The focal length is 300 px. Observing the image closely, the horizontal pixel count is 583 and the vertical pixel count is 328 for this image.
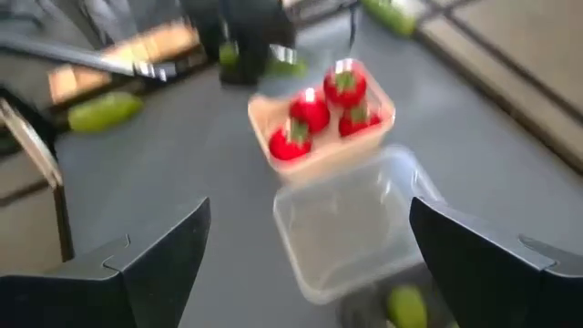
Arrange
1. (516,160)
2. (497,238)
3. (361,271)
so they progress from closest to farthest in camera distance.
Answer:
(497,238) → (361,271) → (516,160)

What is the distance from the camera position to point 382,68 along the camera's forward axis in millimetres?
597

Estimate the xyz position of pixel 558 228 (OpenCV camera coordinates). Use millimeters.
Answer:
(383, 90, 417)

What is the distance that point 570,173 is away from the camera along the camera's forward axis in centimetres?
45.4

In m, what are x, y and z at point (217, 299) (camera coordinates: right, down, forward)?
(-0.101, 0.187, 0.410)

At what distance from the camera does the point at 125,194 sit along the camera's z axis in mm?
503

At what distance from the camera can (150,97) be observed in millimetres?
610

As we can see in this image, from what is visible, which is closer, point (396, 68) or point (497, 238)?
point (497, 238)

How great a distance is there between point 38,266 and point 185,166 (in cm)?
26.6

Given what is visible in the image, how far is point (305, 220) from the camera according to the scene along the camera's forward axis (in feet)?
1.488

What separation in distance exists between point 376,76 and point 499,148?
252mm

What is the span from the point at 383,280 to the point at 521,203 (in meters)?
0.245

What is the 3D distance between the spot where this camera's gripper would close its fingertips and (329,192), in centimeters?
36.6

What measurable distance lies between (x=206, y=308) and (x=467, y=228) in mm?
408

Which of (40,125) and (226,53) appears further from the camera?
(40,125)

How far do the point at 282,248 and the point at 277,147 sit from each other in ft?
0.494

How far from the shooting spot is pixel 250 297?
0.408 meters

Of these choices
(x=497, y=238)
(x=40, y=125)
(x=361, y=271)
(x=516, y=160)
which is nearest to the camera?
(x=497, y=238)

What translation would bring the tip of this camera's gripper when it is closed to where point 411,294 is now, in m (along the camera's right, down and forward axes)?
(0.137, 0.140, 0.250)

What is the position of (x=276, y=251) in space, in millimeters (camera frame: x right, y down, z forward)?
(-20, 127, 436)

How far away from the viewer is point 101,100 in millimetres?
564

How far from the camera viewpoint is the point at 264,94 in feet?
1.927

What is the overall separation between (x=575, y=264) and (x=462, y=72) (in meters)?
0.612

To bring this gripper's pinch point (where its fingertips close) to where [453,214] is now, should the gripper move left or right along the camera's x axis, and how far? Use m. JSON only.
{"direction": "right", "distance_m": 0.038}

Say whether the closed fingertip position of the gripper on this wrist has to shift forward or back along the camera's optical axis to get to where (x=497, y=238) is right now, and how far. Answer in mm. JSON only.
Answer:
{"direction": "back", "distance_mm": 37}

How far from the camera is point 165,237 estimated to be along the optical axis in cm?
7.5

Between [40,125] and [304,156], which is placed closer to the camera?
[304,156]
